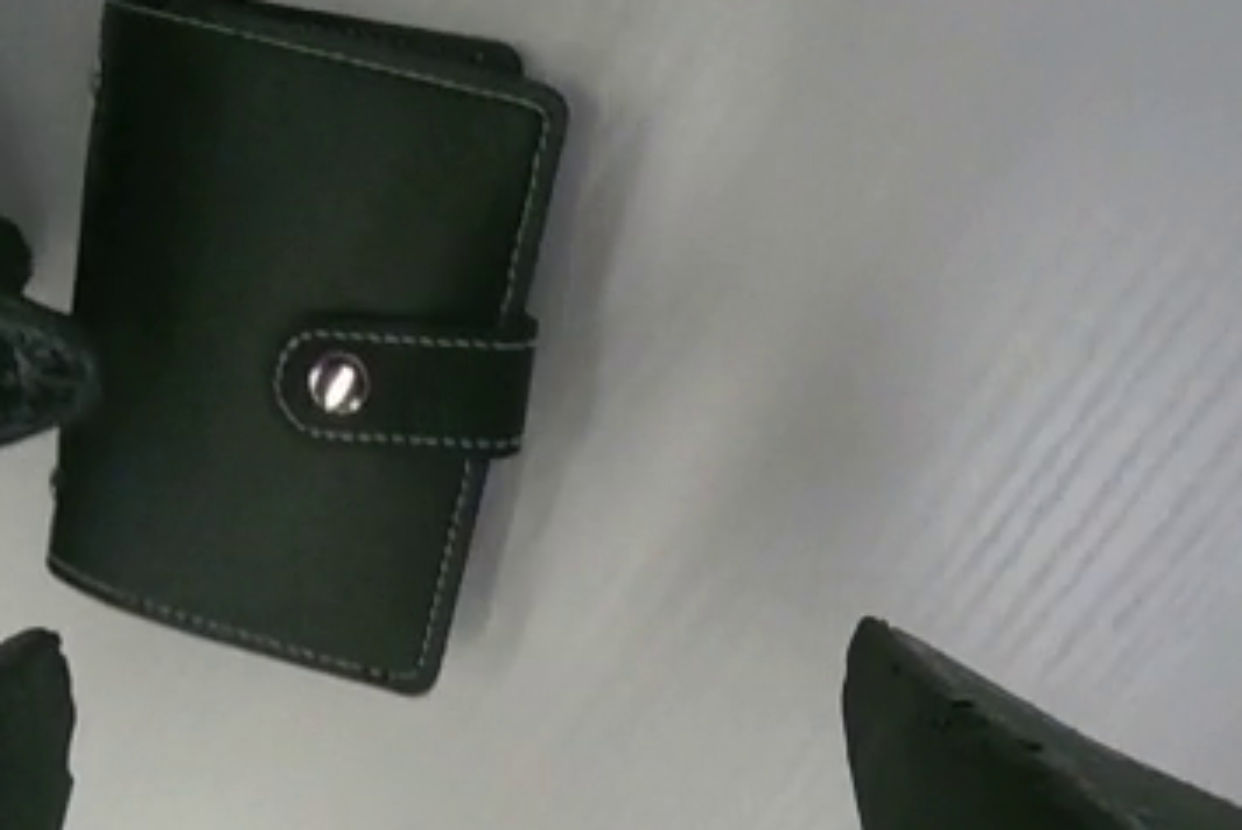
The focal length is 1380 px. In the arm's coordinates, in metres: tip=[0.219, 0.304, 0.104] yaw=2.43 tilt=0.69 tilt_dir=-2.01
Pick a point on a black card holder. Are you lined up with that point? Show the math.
Black card holder: at (313, 187)
Where the gripper would land if lowered vertically: (586, 476)
Error right in the image ≈ -0.042 m
Error up in the image ≈ 0.048 m
Image right, in the arm's axes = (cos(yaw), sin(yaw)) = (cos(2.43), sin(2.43)) = (-0.757, 0.653)
Image up, in the arm's axes = (-sin(yaw), cos(yaw)) = (-0.653, -0.757)
Move = error right × image right + error up × image up = -0.042 × (-0.757, 0.653) + 0.048 × (-0.653, -0.757) = (0.000, -0.064) m
Target = tip + move = (0.219, 0.304) + (0.000, -0.064) = (0.219, 0.240) m
Distance to move = √(0.000² + (-0.064)²) = 0.064 m
Lined up (within 0.02 m)? 0.064 ≥ 0.02, so no
